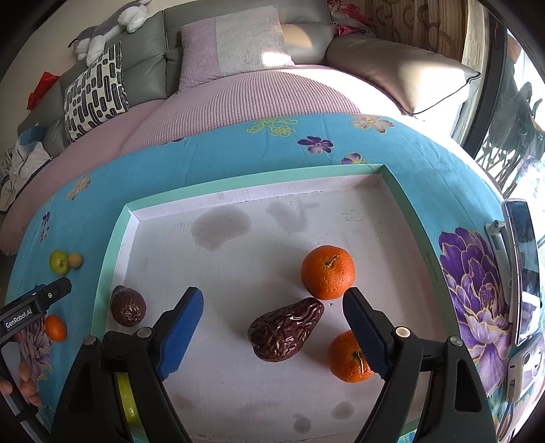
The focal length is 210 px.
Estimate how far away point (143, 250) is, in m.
0.19
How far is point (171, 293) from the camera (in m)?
0.16
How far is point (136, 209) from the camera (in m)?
0.20
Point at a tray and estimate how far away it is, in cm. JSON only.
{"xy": [237, 239], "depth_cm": 18.7}
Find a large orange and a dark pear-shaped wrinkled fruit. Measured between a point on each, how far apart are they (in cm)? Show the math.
Large orange: at (328, 271), depth ~ 12.9 cm
Dark pear-shaped wrinkled fruit: at (277, 334), depth ~ 11.2 cm
Difference across the image ~ 4.8 cm
Depth difference = 12.9 - 11.2 = 1.7 cm
Straight-line distance = sqrt(difference across the image**2 + depth difference**2) = sqrt(4.8**2 + 1.7**2) = 5.1 cm
